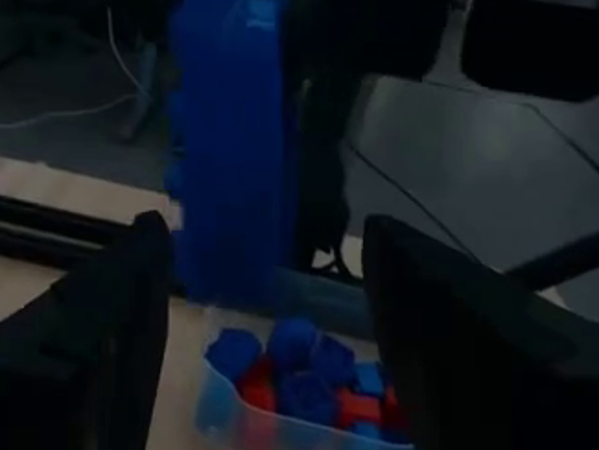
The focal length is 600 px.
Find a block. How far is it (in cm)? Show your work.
Pixel: (234, 351)
Edge pixels: (216, 369), (251, 334)
Size in the image = √((251 − 216)² + (369 − 334)²) = 49 px
True size ≈ 3.9 cm
Depth = focal length × true size ÷ size in the image = 600 × 3.9 ÷ 49 = 47.8 cm
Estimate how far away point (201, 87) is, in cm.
11.0
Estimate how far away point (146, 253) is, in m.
0.086
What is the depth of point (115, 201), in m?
0.707
